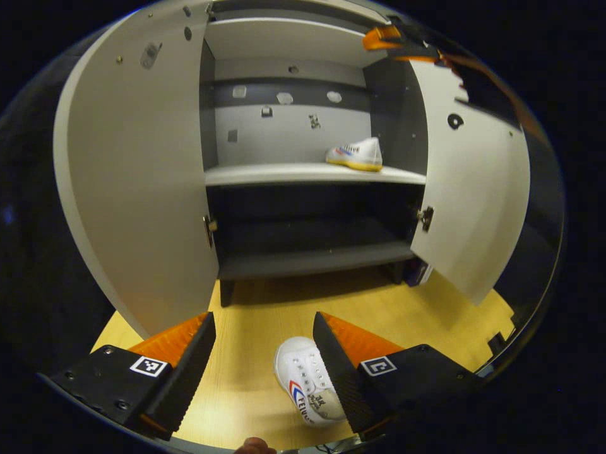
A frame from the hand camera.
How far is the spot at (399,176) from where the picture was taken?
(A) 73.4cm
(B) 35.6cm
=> (B) 35.6cm
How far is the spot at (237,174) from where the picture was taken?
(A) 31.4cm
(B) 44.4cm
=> (A) 31.4cm
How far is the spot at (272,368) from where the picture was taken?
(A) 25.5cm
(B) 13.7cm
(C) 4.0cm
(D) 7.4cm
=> (A) 25.5cm
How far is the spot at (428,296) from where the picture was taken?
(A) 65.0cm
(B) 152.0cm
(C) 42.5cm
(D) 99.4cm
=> (C) 42.5cm
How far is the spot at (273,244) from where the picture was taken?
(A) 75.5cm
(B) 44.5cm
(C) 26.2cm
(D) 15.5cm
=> (B) 44.5cm
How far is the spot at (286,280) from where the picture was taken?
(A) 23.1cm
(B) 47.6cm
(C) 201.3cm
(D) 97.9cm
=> (B) 47.6cm
